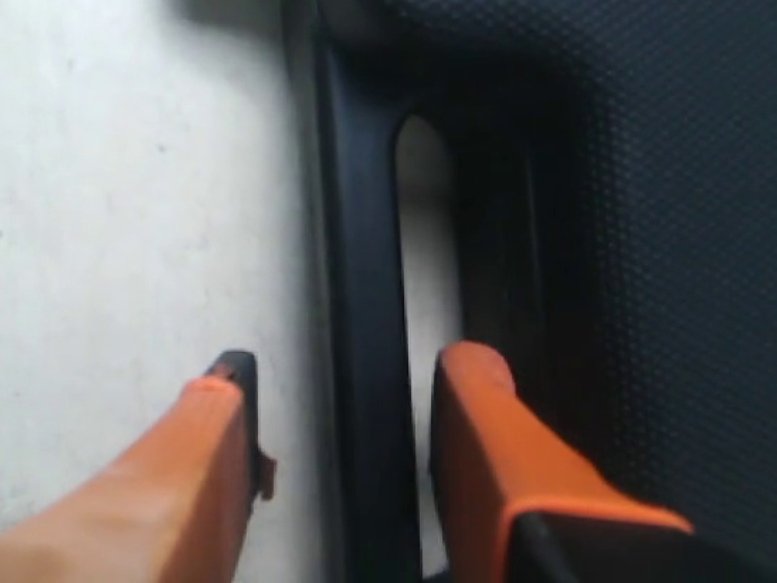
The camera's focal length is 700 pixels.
To aim directly at the moulded handle bar at 363,257, the end effector must shift, in its own camera frame, up.
Relative to the camera, the moulded handle bar at 363,257 sits at a depth of 0.11 m.
